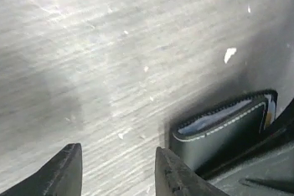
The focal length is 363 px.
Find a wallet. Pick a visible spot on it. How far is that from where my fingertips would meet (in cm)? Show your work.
Where the fingertips would meet: at (115, 152), depth ≈ 14.9 cm
Wallet: at (221, 131), depth ≈ 21.4 cm
Forward = object depth - fingertip depth = 21.4 - 14.9 = 6.5 cm
Right of the fingertips ≈ 6.2 cm
Down from the fingertips ≈ -0.4 cm
Total distance = sqrt(forward^2 + right^2 + down^2) = sqrt(6.5^2 + 6.2^2 + (-0.4)^2) = 9.0 cm
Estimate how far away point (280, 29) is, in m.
0.23
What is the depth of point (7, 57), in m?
0.14
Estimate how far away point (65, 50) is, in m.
0.15
